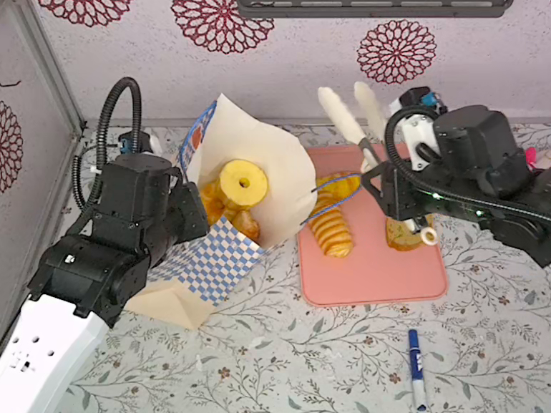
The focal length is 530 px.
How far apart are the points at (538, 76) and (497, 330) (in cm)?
59.1
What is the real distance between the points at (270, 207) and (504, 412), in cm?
50.9
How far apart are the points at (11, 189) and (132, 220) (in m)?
0.638
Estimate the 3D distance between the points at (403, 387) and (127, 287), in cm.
54.4
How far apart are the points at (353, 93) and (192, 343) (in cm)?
50.2
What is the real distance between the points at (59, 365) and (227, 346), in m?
0.485
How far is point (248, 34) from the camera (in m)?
1.108
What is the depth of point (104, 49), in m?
1.125
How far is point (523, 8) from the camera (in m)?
1.071
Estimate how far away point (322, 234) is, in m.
1.005
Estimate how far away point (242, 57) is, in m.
1.154
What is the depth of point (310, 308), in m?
0.945
